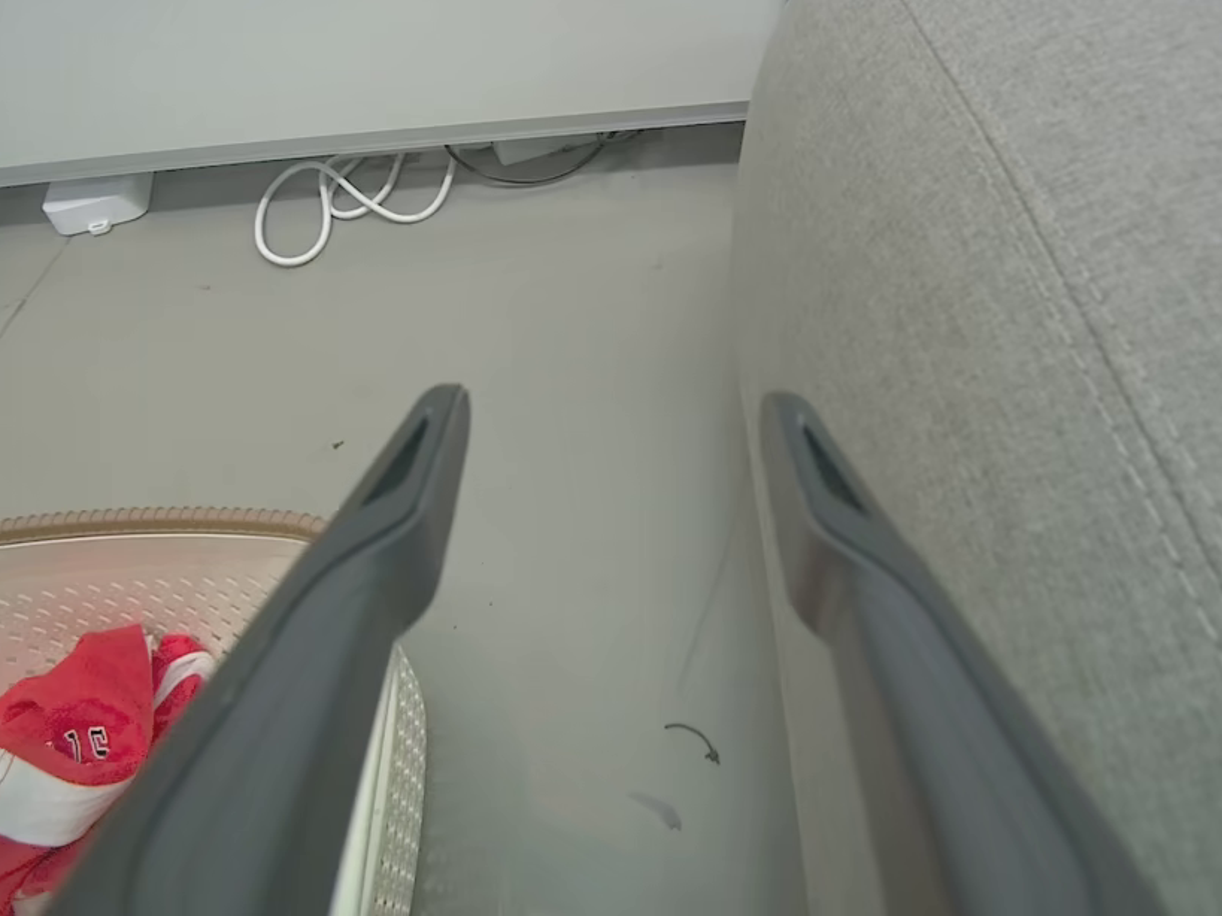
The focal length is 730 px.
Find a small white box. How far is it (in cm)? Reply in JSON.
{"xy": [97, 202], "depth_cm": 72.4}
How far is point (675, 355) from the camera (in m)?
0.59
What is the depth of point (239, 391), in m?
0.59
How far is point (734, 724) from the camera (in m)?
0.41
